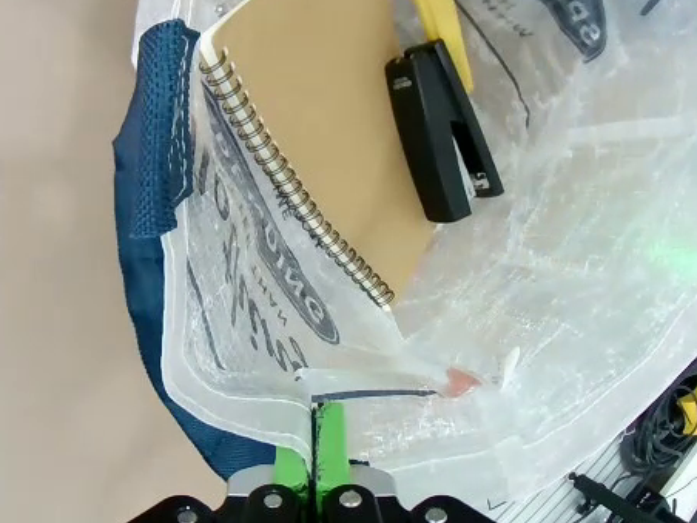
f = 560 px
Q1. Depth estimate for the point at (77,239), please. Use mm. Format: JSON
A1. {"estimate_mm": 336}

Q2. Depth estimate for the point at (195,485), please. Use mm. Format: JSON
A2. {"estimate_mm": 394}

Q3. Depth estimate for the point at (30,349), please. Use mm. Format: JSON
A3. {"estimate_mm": 334}

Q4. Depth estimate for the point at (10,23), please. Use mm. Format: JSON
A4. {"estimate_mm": 292}

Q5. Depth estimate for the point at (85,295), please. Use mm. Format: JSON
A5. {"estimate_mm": 343}

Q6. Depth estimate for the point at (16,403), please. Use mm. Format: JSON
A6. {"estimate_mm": 335}

